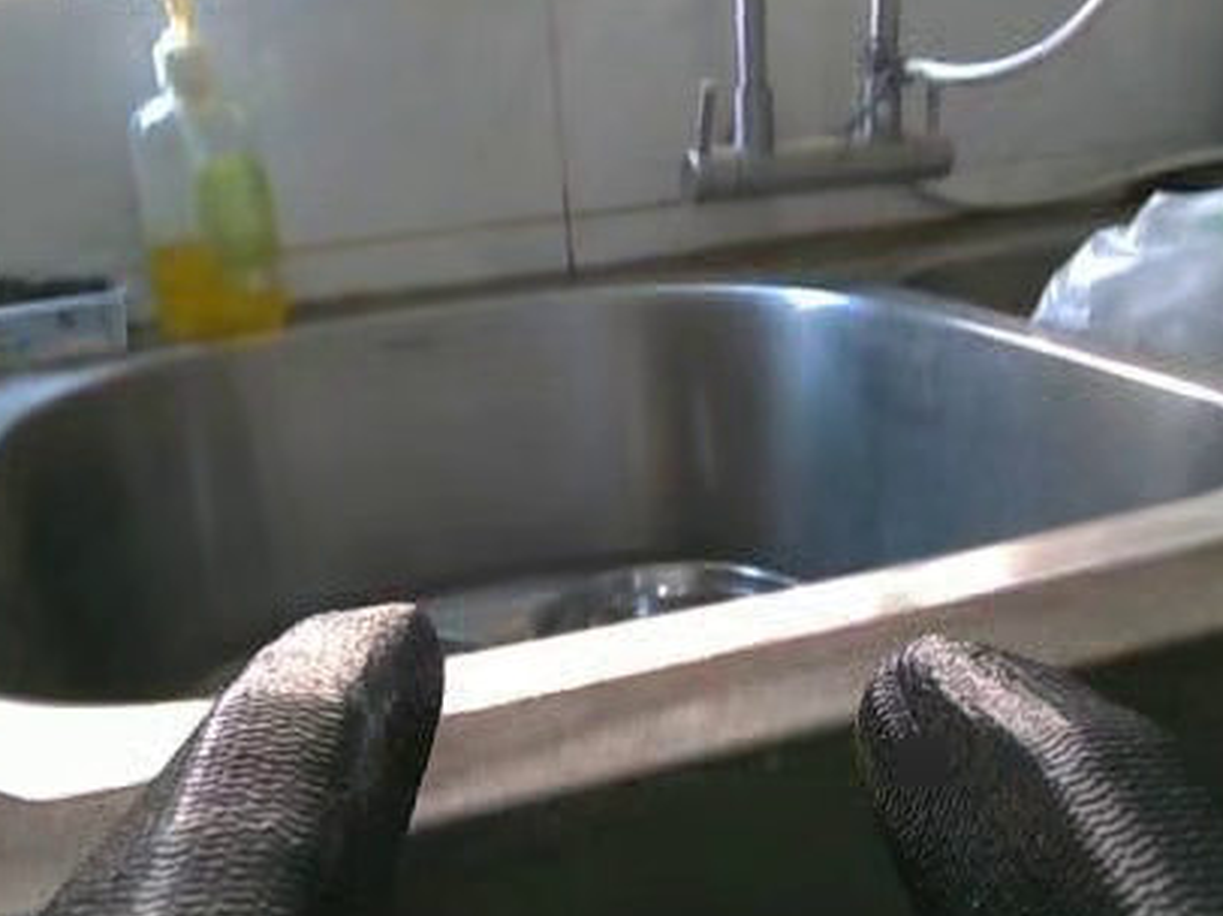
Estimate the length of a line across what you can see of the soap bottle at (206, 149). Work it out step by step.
Physical span ≈ 6.2 cm
Edges: (134, 161), (253, 142)
Apparent span = √((253 - 134)² + (161 - 142)²) = 121 px
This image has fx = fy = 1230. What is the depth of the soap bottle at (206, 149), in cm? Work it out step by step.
Depth = focal length · physical span / apparent span = 1230 · 6.2 / 121 = 63.0 cm
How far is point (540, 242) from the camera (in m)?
0.768
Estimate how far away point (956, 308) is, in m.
0.598
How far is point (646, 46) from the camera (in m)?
0.747
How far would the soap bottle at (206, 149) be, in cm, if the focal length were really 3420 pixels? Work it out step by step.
Depth = focal length · physical span / apparent span = 3420 · 6.2 / 121 = 175.2 cm
